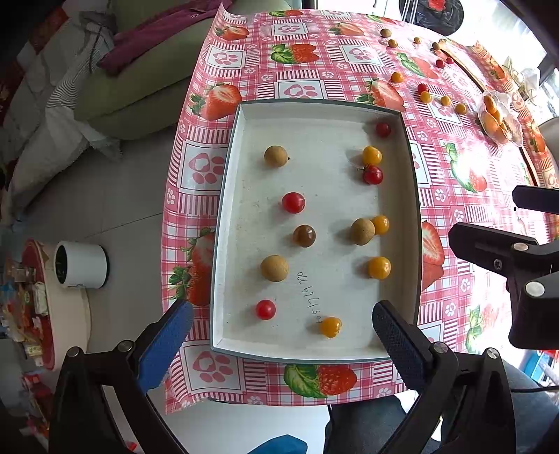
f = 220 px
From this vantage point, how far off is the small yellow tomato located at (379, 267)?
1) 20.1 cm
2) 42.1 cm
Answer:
1)
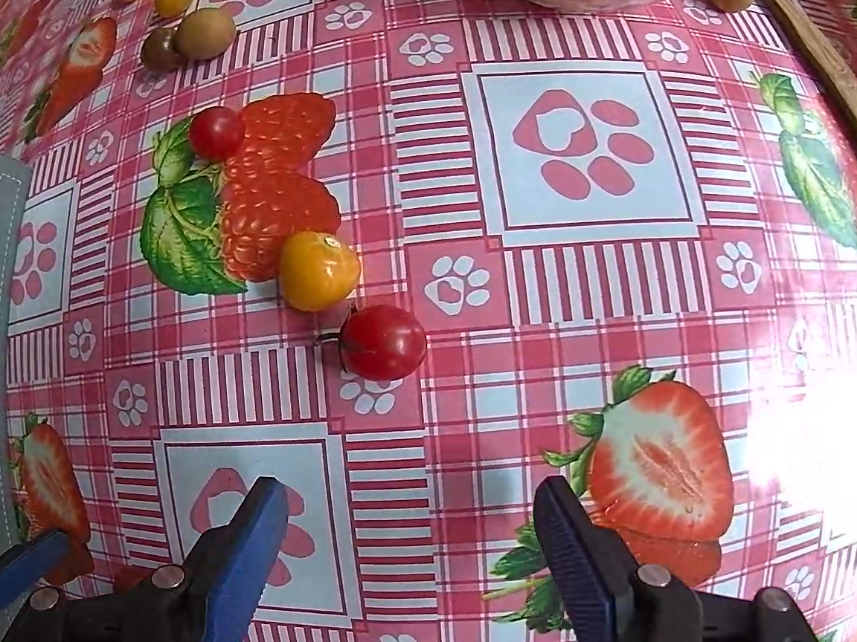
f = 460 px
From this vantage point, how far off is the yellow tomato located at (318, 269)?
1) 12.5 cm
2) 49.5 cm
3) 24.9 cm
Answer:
1)
